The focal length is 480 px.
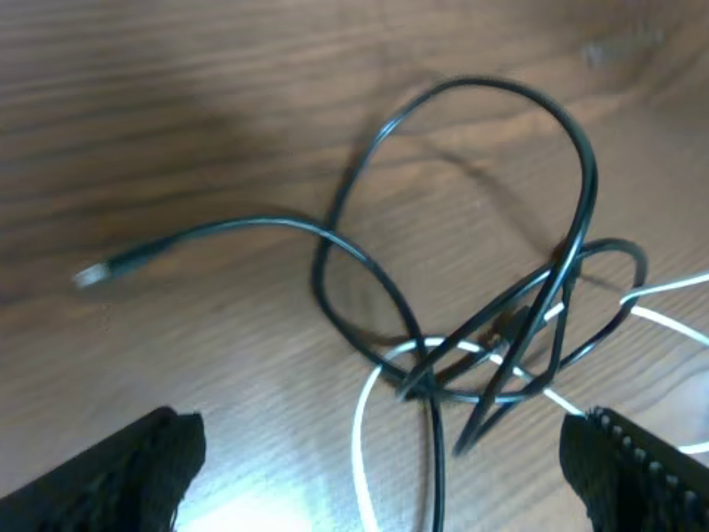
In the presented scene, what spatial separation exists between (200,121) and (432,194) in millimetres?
115

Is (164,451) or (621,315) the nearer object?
(164,451)

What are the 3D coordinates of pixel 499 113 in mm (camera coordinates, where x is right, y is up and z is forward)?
(83, 87, 269)

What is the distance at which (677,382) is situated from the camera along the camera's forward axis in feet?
0.924

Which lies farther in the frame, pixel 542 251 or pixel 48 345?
pixel 542 251

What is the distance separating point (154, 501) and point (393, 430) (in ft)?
0.485

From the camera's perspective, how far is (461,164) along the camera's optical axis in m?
0.255

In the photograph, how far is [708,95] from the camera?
334 millimetres

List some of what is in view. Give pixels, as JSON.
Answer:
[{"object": "black cable", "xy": [502, 89]}]

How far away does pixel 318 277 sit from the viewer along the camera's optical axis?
21.9cm

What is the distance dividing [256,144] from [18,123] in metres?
0.090

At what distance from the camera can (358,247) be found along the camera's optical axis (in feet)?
0.739

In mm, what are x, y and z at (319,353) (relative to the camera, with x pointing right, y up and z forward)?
(-15, -39, 216)

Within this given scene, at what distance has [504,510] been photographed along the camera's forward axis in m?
0.232

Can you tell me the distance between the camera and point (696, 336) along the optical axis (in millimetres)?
293

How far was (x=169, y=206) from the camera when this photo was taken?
0.672ft

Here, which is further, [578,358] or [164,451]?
[578,358]

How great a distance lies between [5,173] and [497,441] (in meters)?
0.243
